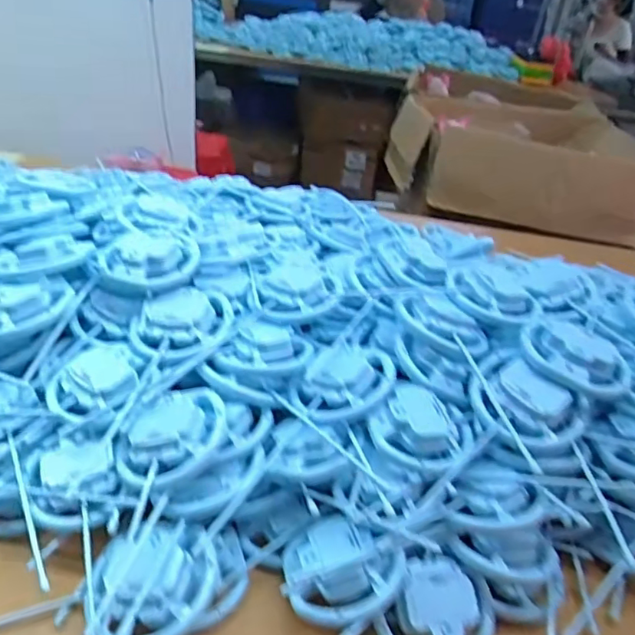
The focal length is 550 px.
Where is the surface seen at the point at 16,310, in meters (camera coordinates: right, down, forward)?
(-0.298, -0.006, 0.548)

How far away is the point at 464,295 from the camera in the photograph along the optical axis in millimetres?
605

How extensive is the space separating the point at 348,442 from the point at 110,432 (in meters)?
0.209

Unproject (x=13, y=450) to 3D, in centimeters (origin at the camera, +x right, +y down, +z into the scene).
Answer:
(-27.2, 11.9, 49.5)

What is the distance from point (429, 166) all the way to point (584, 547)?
1.330 m

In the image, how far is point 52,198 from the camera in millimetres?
749

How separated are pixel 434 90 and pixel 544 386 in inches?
95.08

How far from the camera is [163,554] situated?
1.430 feet

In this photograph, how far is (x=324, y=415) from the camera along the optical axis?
1.693 ft

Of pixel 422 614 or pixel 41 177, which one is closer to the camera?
pixel 422 614

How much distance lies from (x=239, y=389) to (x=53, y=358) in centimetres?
20.7

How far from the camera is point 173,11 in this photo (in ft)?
6.779

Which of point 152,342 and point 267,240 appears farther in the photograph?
point 267,240

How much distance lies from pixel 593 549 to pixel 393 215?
4.788 ft

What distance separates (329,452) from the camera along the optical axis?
19.33 inches

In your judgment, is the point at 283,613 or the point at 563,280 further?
the point at 563,280

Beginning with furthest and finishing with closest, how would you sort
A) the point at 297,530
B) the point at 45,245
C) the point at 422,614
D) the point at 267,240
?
1. the point at 267,240
2. the point at 45,245
3. the point at 297,530
4. the point at 422,614

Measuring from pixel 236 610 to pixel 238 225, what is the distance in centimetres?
47.5

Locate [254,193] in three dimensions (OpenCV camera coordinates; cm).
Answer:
(-10.6, -20.8, 92.9)

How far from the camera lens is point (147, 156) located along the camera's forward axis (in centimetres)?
211.8

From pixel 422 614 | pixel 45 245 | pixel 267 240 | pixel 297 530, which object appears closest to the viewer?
pixel 422 614

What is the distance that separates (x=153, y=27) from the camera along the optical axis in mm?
2080

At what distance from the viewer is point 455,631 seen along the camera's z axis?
0.440 metres
